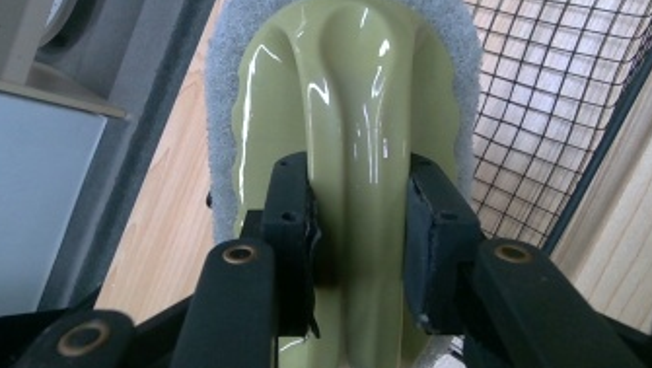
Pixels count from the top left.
> Give the depth of the pale green scrubber at pixel (355, 106) relative to the camera. I need it in inches.
3.5 in
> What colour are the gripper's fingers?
Black.
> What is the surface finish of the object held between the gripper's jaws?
Its surface is smooth and glossy, with bright reflections.
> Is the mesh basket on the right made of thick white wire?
No, the mesh on the right is made of thin, dark wire.
